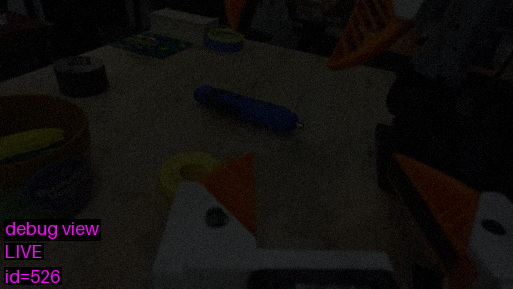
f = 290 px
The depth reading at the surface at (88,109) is 51.5 cm.
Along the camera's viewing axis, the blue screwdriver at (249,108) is 51.7 cm out.
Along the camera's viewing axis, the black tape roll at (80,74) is 52.4 cm out.
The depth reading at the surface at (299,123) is 52.3 cm.
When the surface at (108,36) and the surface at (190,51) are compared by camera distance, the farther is the surface at (108,36).
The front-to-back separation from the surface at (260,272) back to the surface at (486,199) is 5.6 cm.
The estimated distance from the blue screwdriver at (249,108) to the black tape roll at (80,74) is 31.0 cm.
